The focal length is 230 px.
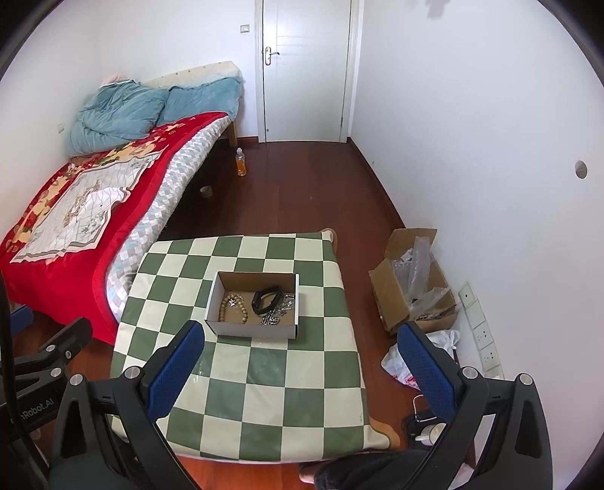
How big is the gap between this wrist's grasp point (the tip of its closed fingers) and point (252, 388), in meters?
0.36

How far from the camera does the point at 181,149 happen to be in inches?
42.10

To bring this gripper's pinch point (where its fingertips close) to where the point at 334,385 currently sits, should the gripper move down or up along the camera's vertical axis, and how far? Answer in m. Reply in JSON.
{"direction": "down", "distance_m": 0.216}

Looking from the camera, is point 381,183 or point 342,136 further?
point 342,136

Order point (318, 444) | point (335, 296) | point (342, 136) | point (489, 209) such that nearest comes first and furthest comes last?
point (318, 444)
point (335, 296)
point (489, 209)
point (342, 136)

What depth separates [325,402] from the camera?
37.8cm

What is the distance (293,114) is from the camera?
2.05 meters

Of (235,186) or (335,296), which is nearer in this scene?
(335,296)

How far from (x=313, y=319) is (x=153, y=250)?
522mm

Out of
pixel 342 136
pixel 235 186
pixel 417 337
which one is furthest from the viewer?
pixel 342 136

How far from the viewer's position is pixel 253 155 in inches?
80.28

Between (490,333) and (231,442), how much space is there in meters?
0.84

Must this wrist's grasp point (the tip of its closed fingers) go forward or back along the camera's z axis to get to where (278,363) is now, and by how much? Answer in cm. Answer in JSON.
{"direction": "forward", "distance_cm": 30.1}

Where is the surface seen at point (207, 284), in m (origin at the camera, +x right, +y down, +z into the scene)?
(-0.233, 0.070, 0.552)

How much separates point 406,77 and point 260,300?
1.43 meters

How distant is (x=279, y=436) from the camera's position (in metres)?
0.33

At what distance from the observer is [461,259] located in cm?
78.5

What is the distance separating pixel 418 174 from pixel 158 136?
5.734ft

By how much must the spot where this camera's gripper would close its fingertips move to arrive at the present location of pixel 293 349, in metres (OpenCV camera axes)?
(-0.015, 0.156, 0.323)

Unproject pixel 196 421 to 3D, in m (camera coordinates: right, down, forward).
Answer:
(-0.201, 0.320, 0.331)

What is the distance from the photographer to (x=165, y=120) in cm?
153.5

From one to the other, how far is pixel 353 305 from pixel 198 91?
2138 mm

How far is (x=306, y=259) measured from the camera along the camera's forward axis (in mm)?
613

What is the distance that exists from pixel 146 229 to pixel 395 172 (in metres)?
1.41

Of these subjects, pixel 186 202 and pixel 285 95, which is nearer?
pixel 186 202

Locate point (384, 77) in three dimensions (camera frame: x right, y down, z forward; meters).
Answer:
(0.603, -1.278, 1.215)

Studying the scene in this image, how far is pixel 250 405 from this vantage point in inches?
14.51
